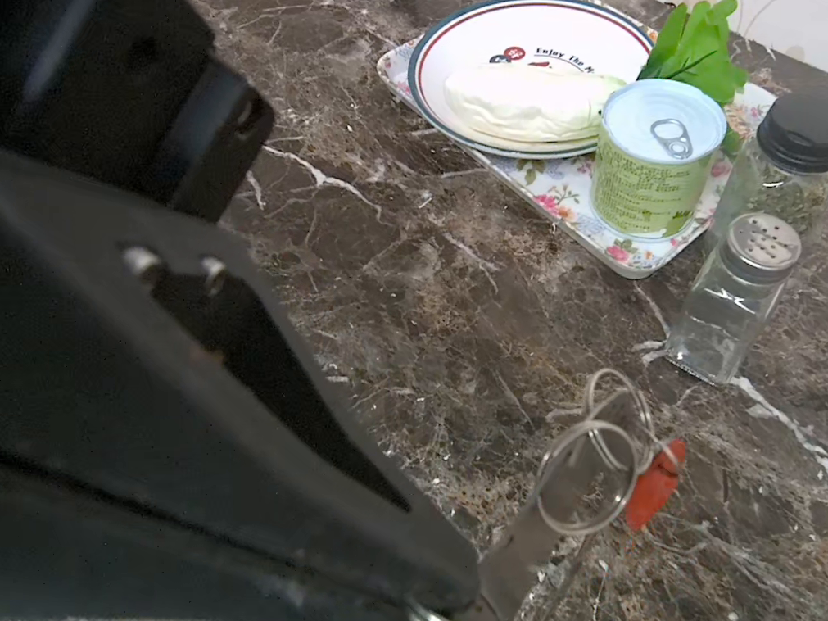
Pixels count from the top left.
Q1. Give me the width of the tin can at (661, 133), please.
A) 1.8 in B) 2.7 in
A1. B) 2.7 in

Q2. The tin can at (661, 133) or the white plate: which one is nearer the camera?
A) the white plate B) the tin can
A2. B) the tin can

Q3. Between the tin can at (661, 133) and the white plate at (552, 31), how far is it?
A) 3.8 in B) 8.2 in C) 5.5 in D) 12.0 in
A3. B) 8.2 in

